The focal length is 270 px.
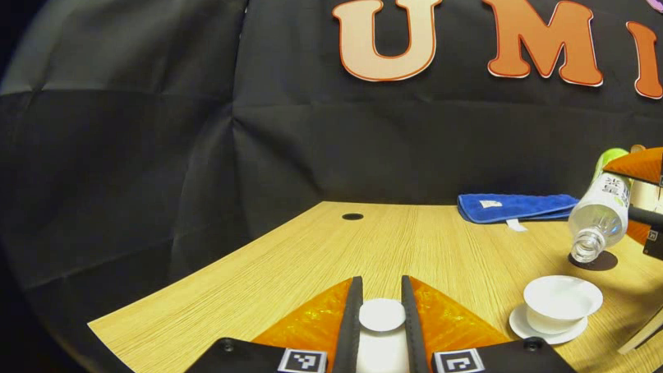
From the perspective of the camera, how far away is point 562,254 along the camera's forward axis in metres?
0.328

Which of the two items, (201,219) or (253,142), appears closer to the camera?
(201,219)

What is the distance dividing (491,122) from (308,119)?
52.0 centimetres

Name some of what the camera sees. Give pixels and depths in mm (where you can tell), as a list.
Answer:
- pale wooden table (427,254): 444 mm
- white teacup lid (380,316): 106 mm
- folded blue cloth (514,205): 567 mm
- dark round coaster (600,262)
- water bottle (596,218)
- open white teacup (563,300)

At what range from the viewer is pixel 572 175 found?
0.510 m

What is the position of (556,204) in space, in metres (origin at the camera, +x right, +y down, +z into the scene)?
(0.566, 0.065, 0.489)

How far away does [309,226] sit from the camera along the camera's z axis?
62.6 centimetres

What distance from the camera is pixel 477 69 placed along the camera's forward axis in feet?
1.817

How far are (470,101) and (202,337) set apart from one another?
77.3 cm

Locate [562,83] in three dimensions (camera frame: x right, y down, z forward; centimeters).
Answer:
(60.1, -30.9, 44.3)

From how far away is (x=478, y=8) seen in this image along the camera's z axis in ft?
1.593

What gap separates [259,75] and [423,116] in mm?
507

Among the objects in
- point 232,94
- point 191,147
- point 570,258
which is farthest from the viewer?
point 232,94

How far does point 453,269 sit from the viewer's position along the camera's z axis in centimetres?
37.6

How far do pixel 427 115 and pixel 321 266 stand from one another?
0.509m

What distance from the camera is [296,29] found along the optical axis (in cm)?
67.0

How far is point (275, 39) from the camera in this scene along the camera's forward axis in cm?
68.5

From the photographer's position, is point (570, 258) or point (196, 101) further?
point (196, 101)
